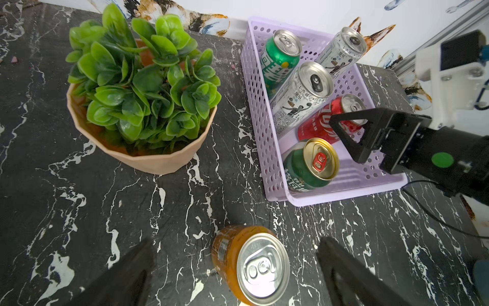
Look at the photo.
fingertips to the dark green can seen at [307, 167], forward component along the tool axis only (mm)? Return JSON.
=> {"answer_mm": 119}
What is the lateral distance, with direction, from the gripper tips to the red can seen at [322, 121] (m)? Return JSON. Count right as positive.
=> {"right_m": 0.147}
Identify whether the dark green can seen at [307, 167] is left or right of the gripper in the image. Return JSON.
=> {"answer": "right"}
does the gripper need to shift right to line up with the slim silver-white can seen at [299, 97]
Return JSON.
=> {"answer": true}
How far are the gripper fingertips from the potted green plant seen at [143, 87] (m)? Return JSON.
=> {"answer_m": 0.139}
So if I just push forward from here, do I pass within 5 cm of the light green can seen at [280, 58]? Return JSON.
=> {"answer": false}
